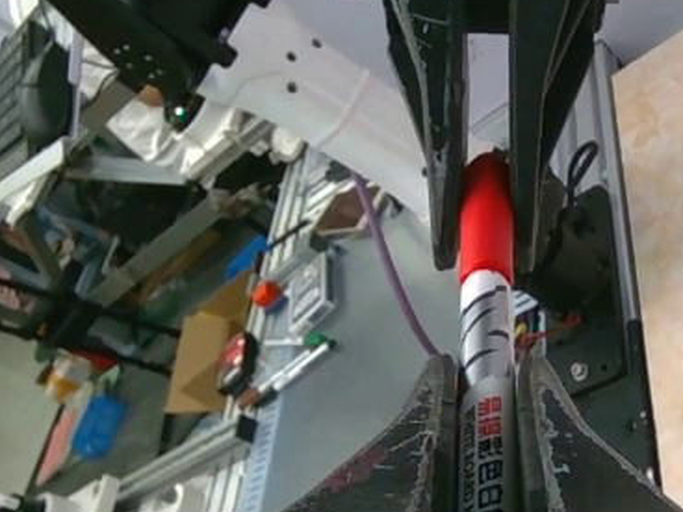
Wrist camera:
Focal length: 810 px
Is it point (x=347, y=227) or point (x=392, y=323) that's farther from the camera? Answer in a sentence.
That would be point (x=347, y=227).
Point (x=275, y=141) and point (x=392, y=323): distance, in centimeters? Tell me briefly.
Looks like 60.1 cm.
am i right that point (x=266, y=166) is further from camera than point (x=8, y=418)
Nope.
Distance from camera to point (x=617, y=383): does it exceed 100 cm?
Nope.
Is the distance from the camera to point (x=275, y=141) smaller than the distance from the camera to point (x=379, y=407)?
Nope.
